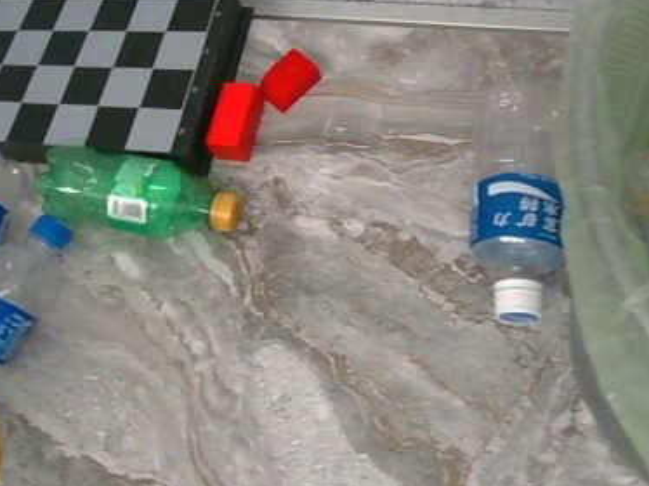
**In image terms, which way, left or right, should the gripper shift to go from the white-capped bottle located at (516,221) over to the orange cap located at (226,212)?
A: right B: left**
B

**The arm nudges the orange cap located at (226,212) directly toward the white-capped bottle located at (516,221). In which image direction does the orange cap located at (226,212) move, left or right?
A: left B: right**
B

